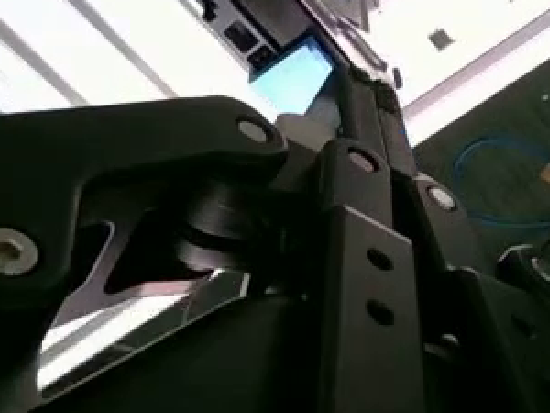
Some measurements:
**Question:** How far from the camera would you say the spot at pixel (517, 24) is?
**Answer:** approximately 0.332 meters

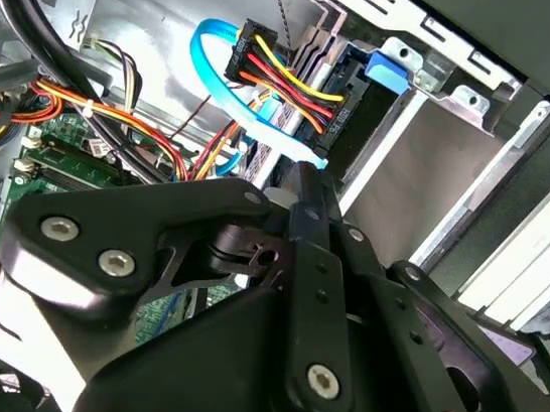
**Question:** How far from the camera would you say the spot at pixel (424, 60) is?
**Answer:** approximately 0.155 meters

